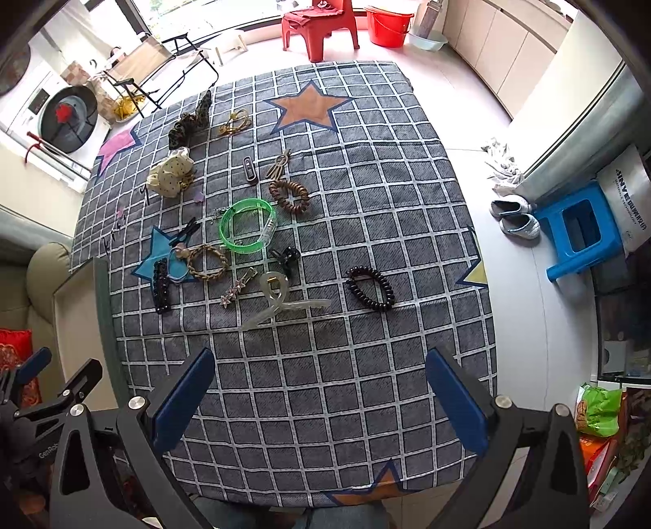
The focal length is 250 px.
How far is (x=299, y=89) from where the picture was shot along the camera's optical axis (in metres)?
0.368

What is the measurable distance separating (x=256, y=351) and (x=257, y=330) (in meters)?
0.026

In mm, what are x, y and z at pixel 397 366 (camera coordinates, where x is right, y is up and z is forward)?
(92, -103, 270)

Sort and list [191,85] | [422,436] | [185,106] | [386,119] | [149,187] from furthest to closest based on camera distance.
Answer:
[191,85]
[185,106]
[386,119]
[149,187]
[422,436]

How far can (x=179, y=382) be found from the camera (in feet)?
0.269

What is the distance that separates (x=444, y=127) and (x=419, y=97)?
23.6cm

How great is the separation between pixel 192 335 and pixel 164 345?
0.053m

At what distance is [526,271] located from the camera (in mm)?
808

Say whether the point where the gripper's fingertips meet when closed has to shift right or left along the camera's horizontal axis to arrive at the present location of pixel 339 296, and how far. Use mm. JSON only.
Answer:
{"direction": "right", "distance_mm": 23}

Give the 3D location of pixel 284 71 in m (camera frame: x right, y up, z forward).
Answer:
(-0.071, 0.425, 0.382)

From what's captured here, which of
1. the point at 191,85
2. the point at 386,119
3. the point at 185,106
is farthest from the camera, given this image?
the point at 191,85

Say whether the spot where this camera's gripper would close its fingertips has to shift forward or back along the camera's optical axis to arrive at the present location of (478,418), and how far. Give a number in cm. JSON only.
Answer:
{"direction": "back", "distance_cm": 6.8}

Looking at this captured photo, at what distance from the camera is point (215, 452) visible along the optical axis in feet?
0.862

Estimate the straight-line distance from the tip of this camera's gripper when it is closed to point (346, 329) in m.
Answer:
0.159

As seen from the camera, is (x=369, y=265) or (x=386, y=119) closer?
(x=369, y=265)

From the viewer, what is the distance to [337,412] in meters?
0.265

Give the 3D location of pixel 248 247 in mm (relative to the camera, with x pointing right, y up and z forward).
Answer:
(-83, 36, 287)

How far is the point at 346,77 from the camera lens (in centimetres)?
36.6

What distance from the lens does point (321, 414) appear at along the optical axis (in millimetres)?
266

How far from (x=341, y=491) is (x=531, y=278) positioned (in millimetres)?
1093

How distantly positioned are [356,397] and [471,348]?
154 millimetres

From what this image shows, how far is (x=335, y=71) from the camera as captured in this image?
372 millimetres

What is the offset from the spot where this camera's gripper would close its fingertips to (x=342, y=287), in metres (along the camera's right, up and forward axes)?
(0.027, 0.025, 0.163)

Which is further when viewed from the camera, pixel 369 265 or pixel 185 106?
pixel 185 106

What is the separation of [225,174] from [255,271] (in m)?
0.164

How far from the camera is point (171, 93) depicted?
117.8cm

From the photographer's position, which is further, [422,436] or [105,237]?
[105,237]
